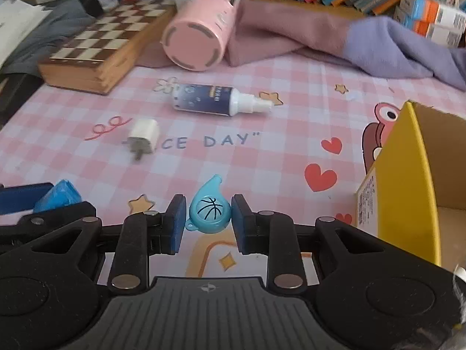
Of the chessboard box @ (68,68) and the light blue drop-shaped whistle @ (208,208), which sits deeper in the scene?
chessboard box

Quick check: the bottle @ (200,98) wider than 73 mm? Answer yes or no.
no

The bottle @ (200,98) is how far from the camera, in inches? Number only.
12.2

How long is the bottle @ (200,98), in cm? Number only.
11.5

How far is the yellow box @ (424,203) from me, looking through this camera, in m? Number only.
0.106

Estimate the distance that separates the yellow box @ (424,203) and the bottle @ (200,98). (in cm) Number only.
24.7

